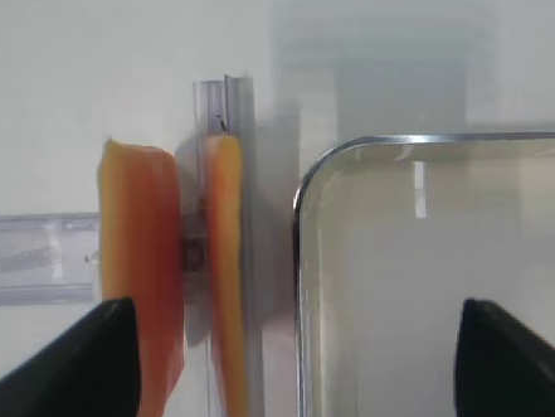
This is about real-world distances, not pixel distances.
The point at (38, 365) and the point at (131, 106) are 0.158 m apart.
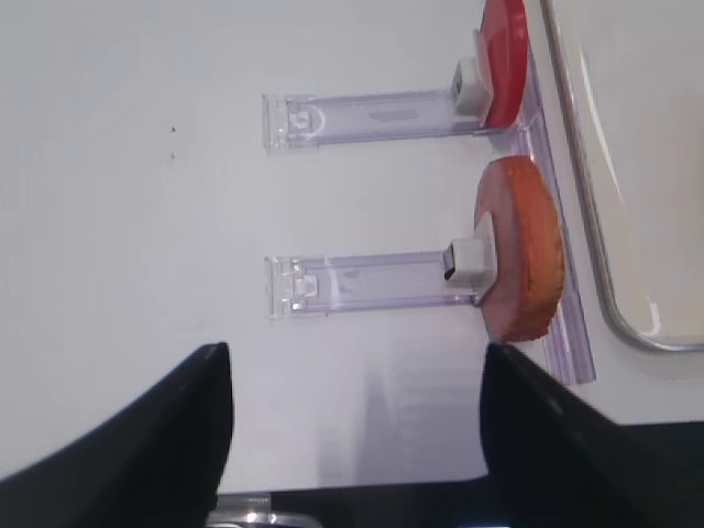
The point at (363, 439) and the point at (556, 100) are 0.253 m apart.
